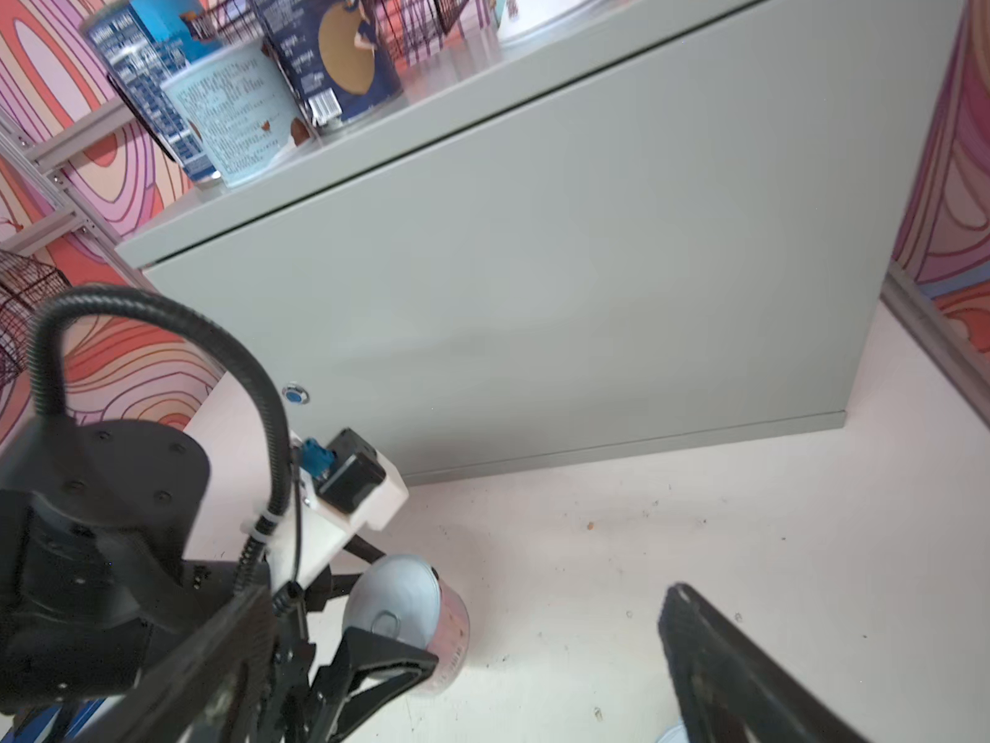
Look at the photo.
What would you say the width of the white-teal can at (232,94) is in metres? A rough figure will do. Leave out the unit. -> 0.07
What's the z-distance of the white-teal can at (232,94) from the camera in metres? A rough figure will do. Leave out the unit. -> 0.26
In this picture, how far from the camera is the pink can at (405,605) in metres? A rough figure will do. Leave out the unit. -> 0.29
